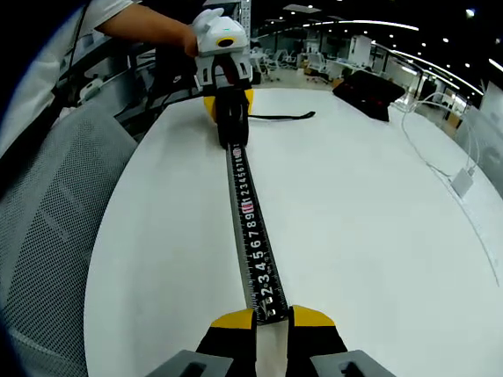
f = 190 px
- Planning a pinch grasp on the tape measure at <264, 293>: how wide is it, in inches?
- Probably around 1.1 in.
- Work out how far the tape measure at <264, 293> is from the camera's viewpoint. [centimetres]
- 12.5 cm or so.
